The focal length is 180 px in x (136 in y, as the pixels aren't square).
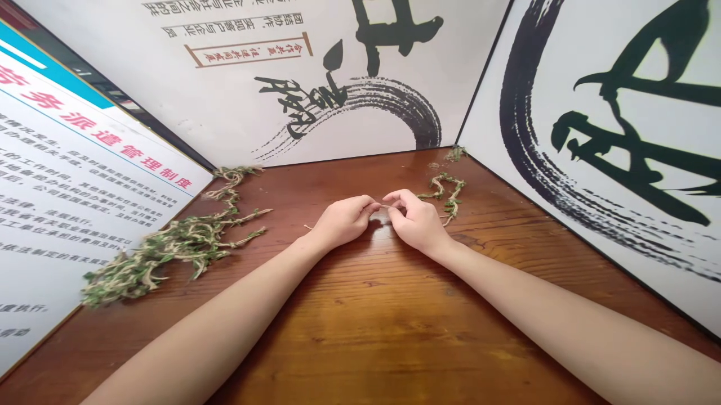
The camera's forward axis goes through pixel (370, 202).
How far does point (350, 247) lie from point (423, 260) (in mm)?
120

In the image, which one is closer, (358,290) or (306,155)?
(358,290)

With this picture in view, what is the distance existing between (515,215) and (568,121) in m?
0.202

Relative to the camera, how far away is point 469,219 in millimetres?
322

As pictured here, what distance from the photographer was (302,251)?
0.244m

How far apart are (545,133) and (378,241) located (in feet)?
1.187

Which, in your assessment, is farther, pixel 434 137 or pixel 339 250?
pixel 434 137

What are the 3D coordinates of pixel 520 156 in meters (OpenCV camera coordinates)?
(0.289, -0.117, 0.341)

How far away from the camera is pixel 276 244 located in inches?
12.67

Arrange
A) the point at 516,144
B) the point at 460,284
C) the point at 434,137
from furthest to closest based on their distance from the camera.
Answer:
the point at 434,137, the point at 516,144, the point at 460,284

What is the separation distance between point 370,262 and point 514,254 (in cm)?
22.4

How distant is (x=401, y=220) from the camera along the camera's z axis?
250mm

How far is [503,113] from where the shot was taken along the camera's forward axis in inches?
13.86

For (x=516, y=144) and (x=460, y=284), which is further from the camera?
(x=516, y=144)

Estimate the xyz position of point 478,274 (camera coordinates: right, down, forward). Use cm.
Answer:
(12.7, 11.4, 21.0)

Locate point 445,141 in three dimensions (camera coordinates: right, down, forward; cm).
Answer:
(22.5, -23.8, 52.9)

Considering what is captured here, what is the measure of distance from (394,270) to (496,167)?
0.383 metres

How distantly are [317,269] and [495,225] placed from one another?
317 millimetres

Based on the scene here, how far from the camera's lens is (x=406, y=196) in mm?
271

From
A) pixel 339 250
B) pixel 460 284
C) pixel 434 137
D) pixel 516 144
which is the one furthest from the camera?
pixel 434 137

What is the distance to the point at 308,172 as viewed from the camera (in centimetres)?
48.7

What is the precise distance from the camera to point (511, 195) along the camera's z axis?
1.196 ft

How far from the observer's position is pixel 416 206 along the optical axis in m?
0.256
